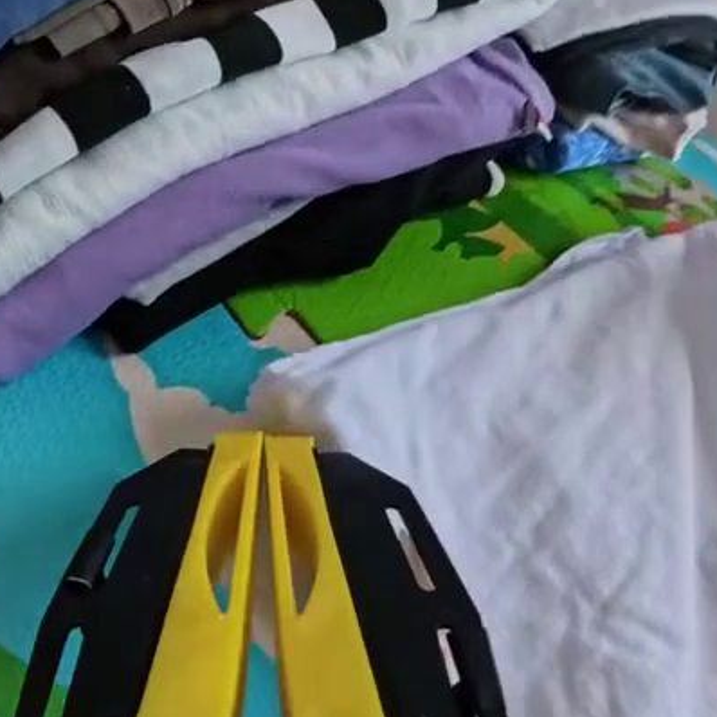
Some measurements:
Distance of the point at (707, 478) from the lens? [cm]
Approximately 21.1cm
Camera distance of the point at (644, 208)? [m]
Approximately 0.408m
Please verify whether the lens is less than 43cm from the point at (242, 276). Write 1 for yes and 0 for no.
1
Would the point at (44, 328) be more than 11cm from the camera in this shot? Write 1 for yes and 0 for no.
1
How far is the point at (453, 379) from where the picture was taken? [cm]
Approximately 20.7cm
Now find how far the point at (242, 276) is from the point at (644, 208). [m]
Approximately 0.364m
